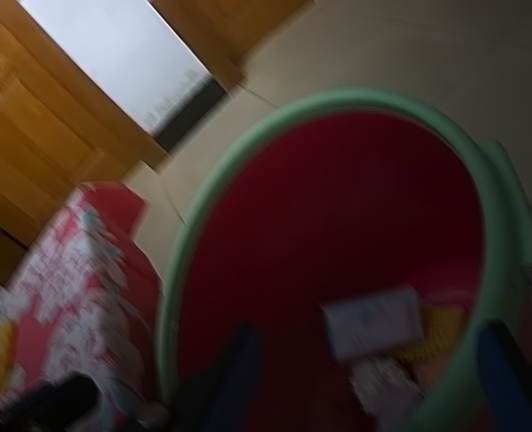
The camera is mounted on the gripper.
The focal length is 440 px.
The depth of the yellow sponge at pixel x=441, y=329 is 0.384 m.
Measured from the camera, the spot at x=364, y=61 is 1.338 m away.
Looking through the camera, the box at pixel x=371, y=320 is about 0.403 m away.
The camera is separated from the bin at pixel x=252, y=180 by 0.330 m.
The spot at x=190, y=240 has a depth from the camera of 0.327 m.
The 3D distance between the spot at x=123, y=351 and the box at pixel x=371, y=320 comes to 0.239 m.
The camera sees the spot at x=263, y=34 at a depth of 1.963 m.
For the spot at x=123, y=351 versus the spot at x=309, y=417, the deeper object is the spot at x=309, y=417.
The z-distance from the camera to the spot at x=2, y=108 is 1.653 m.
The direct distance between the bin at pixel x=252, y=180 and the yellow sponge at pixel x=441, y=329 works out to 0.229 m.
